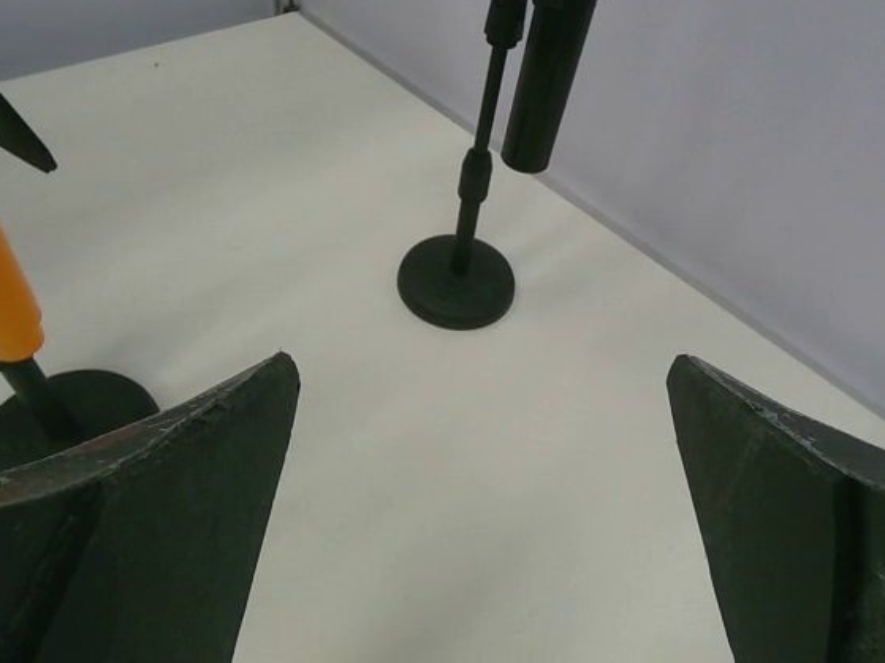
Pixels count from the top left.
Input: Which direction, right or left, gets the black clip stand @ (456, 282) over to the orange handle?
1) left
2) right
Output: 1)
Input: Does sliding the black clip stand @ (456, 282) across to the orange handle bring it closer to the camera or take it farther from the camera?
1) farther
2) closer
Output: 2)
